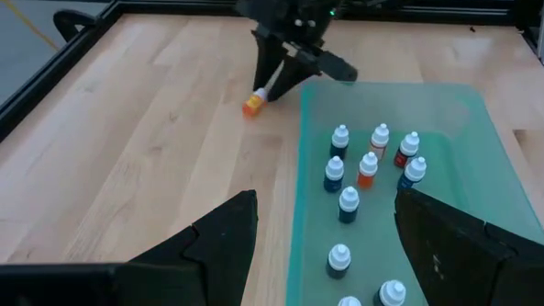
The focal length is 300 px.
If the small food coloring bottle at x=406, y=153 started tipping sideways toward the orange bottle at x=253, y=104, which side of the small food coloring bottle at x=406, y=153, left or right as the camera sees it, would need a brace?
left
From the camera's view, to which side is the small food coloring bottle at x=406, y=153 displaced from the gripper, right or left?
right
